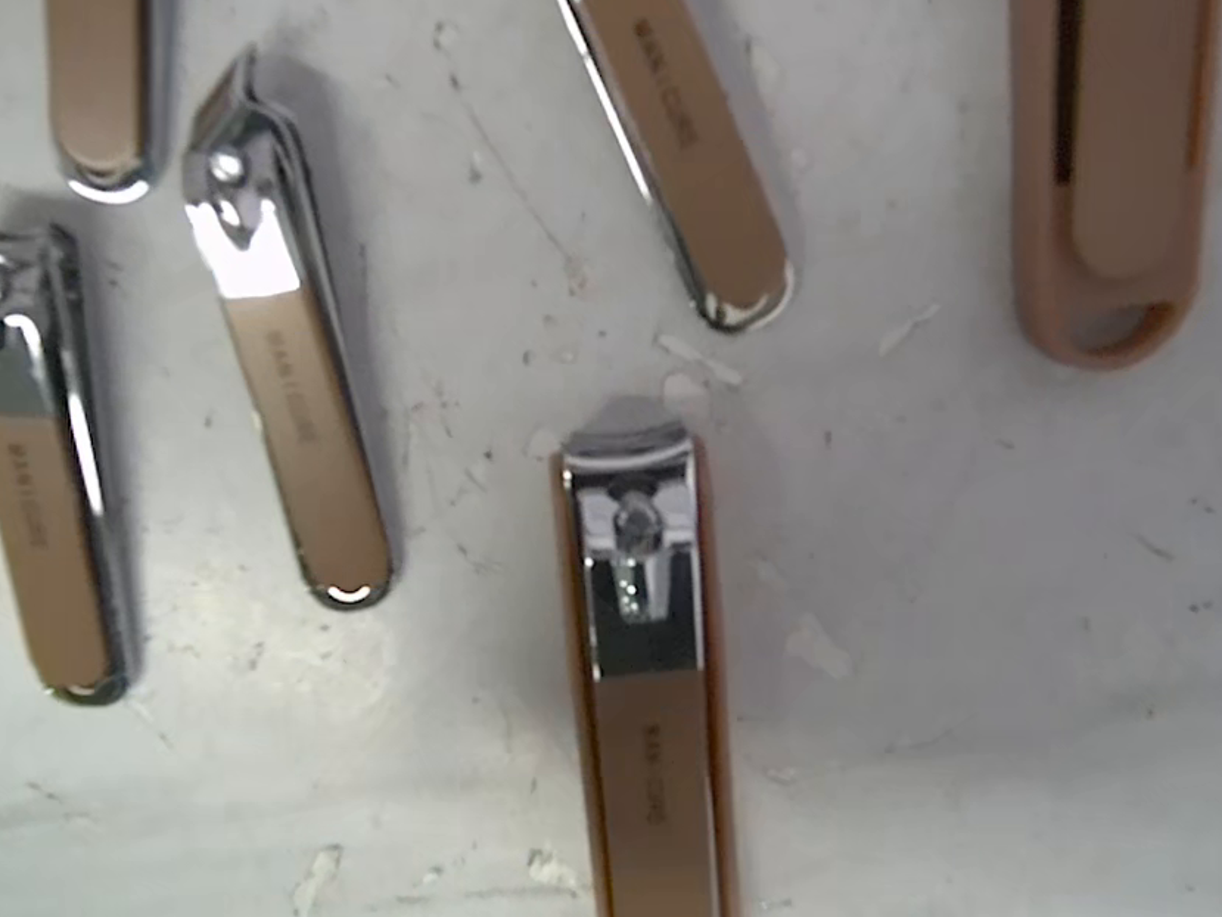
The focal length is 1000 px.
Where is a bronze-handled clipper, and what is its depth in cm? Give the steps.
Position in the image: (625, 472)
Edge pixels: (583, 754), (727, 742)
Apparent size = √((727 - 583)² + (754 - 742)²) = 144 px
Physical size ≈ 1.8 cm
Distance = focal length × physical size / apparent size = 1000 × 1.8 / 144 = 12.5 cm
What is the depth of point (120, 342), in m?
0.122
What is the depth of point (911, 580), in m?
0.129
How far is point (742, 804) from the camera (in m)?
0.136
